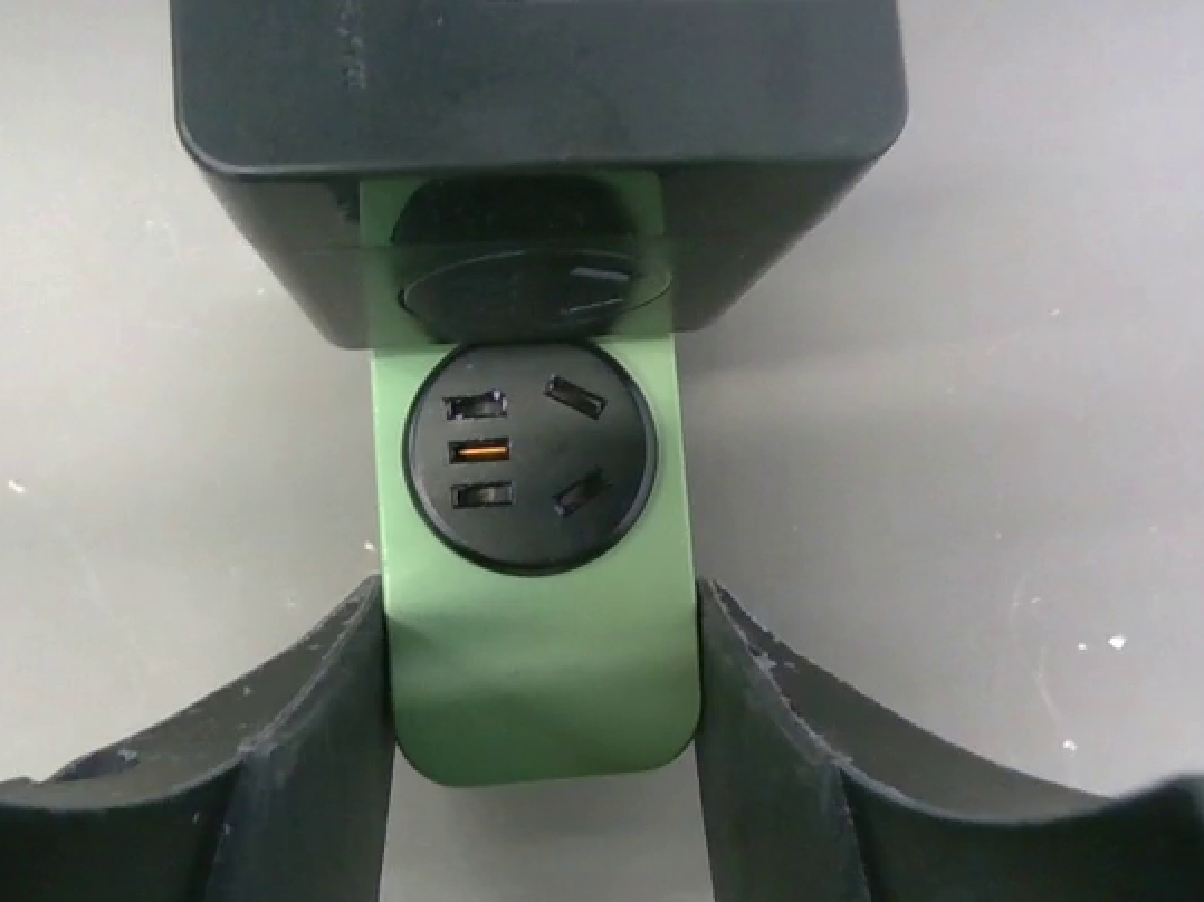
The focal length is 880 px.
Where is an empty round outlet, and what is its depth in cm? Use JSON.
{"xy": [530, 461], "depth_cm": 12.5}
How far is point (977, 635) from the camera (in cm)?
16.1
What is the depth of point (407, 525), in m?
0.13
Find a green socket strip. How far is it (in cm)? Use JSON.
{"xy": [541, 713], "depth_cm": 12.7}
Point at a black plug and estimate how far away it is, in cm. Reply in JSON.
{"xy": [530, 54], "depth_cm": 6.8}
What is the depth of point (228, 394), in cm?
15.4
